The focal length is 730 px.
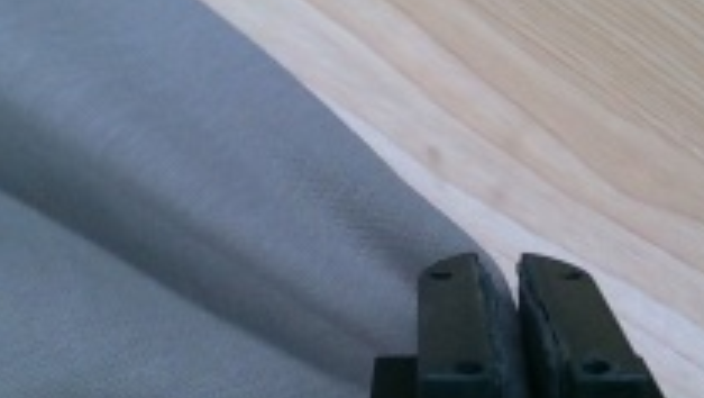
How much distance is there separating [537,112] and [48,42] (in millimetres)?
96

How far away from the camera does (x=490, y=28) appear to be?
169 millimetres

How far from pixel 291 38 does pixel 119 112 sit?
5.0 centimetres

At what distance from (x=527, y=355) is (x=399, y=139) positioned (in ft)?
0.22

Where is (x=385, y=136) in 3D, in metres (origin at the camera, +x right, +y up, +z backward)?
(0.007, 0.013, -0.155)

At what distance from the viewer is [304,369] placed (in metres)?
0.11

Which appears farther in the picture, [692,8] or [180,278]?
[692,8]

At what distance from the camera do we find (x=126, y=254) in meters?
0.12

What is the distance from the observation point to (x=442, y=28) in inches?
6.62

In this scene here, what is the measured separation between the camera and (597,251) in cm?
14.7

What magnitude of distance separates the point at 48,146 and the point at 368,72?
68 mm

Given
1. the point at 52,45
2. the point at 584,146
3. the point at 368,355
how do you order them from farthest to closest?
the point at 584,146
the point at 52,45
the point at 368,355

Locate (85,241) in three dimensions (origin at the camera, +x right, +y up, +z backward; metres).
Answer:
(-0.041, -0.007, -0.120)

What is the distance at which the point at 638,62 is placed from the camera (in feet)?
0.55

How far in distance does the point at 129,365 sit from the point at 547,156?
3.73 inches

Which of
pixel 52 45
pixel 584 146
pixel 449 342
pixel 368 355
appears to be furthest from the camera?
pixel 584 146

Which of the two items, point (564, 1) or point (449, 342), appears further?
point (564, 1)

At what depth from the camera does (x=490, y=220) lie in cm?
14.8

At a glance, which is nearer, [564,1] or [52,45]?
[52,45]

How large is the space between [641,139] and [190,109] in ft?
0.32

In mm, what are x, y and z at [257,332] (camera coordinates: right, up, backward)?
(-14, -21, -114)

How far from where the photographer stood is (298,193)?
12.1 centimetres

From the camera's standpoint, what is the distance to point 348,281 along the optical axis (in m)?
0.12
